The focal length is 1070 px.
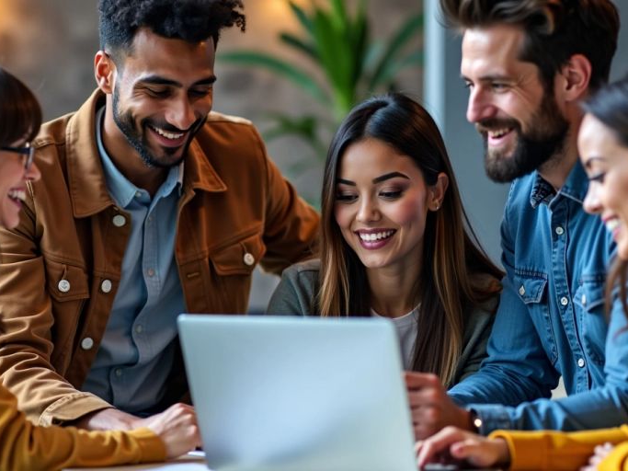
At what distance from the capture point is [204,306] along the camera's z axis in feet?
7.91

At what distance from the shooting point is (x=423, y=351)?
2223 mm

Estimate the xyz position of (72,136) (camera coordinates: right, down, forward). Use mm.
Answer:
(-531, -217, 2327)

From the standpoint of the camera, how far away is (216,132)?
8.33 feet

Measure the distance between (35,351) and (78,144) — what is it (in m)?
0.47

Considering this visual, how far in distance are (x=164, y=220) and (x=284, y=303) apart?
13.1 inches

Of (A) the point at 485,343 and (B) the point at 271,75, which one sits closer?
(A) the point at 485,343

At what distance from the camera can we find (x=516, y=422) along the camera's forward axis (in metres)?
1.68

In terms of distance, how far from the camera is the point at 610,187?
1.46m

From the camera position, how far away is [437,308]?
7.36ft

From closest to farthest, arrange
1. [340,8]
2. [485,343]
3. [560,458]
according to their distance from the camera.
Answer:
1. [560,458]
2. [485,343]
3. [340,8]

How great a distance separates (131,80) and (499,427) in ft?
3.45

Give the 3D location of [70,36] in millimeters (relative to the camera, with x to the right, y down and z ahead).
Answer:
(-1310, -1070, 5698)

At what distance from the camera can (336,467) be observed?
4.83 feet

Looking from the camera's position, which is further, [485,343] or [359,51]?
[359,51]

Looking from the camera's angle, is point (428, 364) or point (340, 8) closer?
point (428, 364)

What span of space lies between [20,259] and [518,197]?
1.01 metres

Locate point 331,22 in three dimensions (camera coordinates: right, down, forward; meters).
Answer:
(0.08, -1.02, 5.11)

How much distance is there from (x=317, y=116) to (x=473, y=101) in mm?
3945

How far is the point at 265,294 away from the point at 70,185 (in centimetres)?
366

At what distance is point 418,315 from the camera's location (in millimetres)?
2269

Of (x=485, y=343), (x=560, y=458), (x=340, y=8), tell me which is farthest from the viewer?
(x=340, y=8)

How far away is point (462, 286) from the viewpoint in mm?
2249
